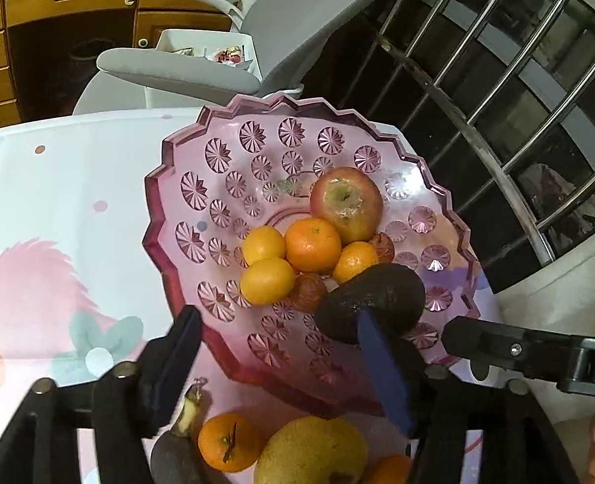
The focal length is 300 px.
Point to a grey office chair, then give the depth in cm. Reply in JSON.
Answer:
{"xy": [259, 50], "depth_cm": 56.7}

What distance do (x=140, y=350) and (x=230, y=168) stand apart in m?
0.158

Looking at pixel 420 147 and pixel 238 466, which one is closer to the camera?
pixel 238 466

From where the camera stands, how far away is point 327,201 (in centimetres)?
24.2

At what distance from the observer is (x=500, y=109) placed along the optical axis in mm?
407

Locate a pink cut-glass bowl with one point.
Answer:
(191, 197)

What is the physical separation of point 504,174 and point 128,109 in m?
0.741

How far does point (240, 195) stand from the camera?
24.7 centimetres

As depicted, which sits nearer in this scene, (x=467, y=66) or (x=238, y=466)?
(x=238, y=466)

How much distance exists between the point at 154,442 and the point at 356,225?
218mm

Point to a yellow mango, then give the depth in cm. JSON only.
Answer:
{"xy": [309, 466], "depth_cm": 12.7}

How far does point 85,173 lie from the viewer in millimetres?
220

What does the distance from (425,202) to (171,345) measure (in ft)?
0.886

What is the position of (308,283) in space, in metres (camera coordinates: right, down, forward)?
(0.008, 0.030, 0.216)

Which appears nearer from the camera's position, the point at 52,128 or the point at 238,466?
the point at 238,466

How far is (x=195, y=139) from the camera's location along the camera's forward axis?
204mm

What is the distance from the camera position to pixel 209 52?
2.211 ft

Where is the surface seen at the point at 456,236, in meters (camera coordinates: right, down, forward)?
(0.152, -0.004, 0.259)

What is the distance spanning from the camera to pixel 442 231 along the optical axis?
0.268 meters

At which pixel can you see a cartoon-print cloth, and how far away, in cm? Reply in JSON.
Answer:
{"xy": [34, 221], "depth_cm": 18.0}

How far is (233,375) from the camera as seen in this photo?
0.128 meters

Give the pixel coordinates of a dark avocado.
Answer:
(374, 302)

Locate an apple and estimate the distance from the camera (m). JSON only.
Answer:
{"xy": [346, 203], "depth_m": 0.238}
